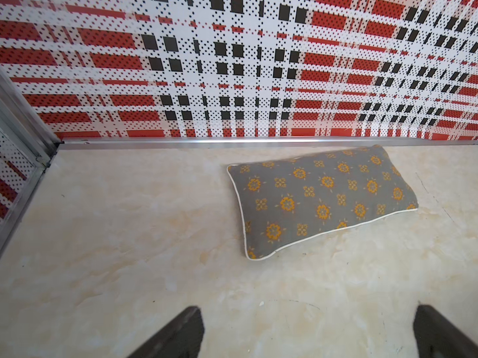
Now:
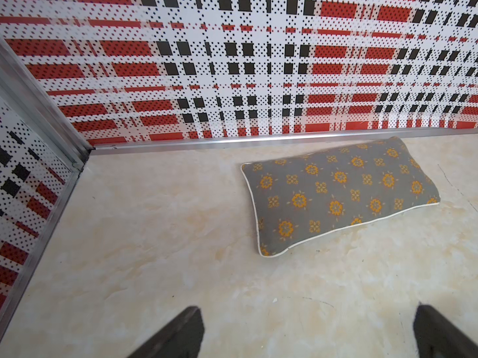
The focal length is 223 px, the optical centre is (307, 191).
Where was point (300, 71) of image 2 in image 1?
[289, 76]
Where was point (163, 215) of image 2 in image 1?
[143, 216]
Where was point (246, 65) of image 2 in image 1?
[235, 65]
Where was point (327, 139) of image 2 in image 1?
[312, 144]
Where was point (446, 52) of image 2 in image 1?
[425, 68]
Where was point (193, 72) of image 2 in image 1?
[179, 69]
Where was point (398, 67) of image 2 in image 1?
[381, 79]
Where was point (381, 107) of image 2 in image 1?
[364, 116]
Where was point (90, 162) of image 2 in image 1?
[59, 157]
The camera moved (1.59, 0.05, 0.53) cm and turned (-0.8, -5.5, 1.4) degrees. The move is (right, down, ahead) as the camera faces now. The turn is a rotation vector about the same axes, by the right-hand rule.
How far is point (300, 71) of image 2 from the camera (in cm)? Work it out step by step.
Match in image 1: (289, 76)
Lens distortion: small, but non-square pixels can throw off triangulation
Estimated depth: about 47.3 cm
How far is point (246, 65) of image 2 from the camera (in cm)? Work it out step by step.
Match in image 1: (235, 65)
Lens distortion: small, but non-square pixels can throw off triangulation
Estimated depth: about 43.5 cm
